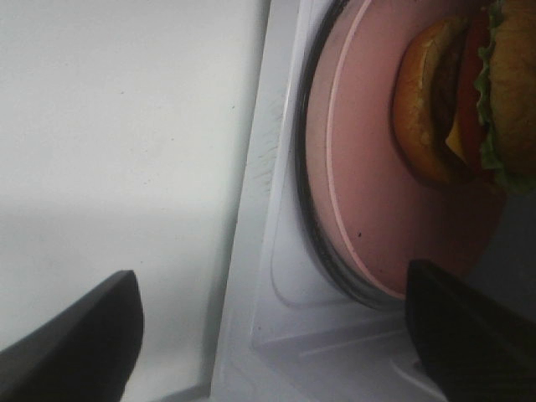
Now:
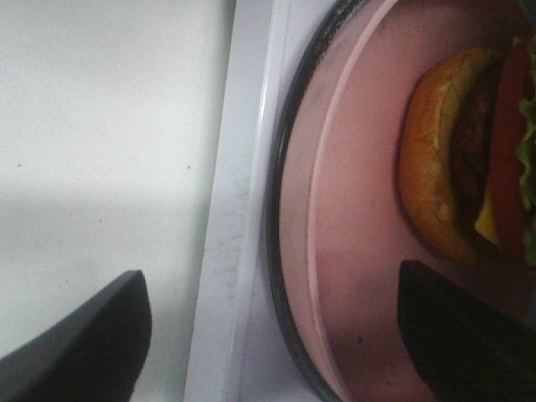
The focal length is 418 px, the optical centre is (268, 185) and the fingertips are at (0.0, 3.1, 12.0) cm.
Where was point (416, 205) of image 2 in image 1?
[405, 132]
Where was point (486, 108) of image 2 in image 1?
[457, 56]
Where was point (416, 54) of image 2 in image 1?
[409, 21]
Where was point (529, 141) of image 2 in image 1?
[484, 75]
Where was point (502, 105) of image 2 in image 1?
[468, 53]
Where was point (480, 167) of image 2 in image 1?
[451, 100]
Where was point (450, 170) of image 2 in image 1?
[430, 104]
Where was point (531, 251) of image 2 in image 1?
[484, 157]
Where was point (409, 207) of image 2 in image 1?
[399, 135]
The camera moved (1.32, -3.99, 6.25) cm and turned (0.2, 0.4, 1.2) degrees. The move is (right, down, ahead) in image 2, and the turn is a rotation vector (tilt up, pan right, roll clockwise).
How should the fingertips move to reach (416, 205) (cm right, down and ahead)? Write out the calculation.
Same point in image 1: (405, 132)
Lens distortion: small
With the camera's turn undone = (405, 132) rotated by (-0.2, -0.4, -1.2) degrees = (401, 131)
Parallax in y = 131 - 205 = -74 px
Pixels from centre = 131 - 185 = -54 px
Depth = (focal length * move down - pixels from centre * move ahead) / parallax = (418 * (-3.99) - (-54) * 6.25) / (-74) = (-1667.82 - (-337.5)) / (-74) = -1330.32 / (-74) = 18.0 cm
Right of the camera = (x - centre x) * depth / focal length = (416 - 268) * 18.0 / 418 = 6.4 cm
Down from the camera = (y - centre y) * depth / focal length = (205 - 185) * 18.0 / 418 = 0.9 cm
From the fingertips = (right, down, depth) - fingertips = (6.4, 0.9, 18.0) - (0.0, 3.1, 12.0) = (6.4, -2.2, 6.0) cm
Between the fingers? no
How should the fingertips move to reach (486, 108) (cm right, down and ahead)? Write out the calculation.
Same point in image 1: (457, 56)
Lens distortion: small
With the camera's turn undone = (457, 56) rotated by (-0.2, -0.4, -1.2) degrees = (451, 54)
Parallax in y = 54 - 108 = -54 px
Pixels from centre = 54 - 185 = -131 px
Depth = (focal length * move down - pixels from centre * move ahead) / parallax = (418 * (-3.99) - (-131) * 6.25) / (-54) = (-1667.82 - (-818.75)) / (-54) = -849.07 / (-54) = 15.7 cm
Right of the camera = (x - centre x) * depth / focal length = (486 - 268) * 15.7 / 418 = 8.2 cm
Down from the camera = (y - centre y) * depth / focal length = (108 - 185) * 15.7 / 418 = -2.9 cm
From the fingertips = (right, down, depth) - fingertips = (8.2, -2.9, 15.7) - (0.0, 3.1, 12.0) = (8.2, -6.0, 3.7) cm
Between the fingers? no
